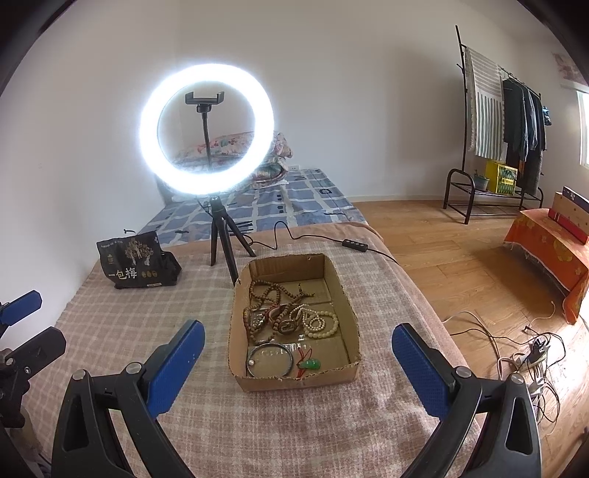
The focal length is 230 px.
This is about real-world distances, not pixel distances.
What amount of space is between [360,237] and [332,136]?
123.9 centimetres

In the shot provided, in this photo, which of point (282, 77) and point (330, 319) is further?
point (282, 77)

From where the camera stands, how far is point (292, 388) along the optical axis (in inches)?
11.04

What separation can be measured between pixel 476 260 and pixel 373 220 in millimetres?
762

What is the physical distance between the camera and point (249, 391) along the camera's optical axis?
26.4 centimetres

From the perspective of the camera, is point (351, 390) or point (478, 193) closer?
point (351, 390)

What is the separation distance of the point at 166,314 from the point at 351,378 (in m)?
0.384

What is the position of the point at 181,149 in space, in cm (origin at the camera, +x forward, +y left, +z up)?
(138.4, 85.1, 78.5)

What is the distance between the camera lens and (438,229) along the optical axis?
1.335 m

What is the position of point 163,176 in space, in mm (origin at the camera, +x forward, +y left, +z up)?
(368, 260, 155)

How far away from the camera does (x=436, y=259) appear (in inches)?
41.34

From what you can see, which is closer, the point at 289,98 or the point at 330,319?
the point at 330,319

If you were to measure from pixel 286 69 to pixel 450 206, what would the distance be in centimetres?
173.0

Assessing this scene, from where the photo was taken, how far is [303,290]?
45.0 cm

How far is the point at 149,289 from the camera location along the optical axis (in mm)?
491

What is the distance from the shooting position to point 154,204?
1.074 m

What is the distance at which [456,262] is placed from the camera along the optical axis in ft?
3.300
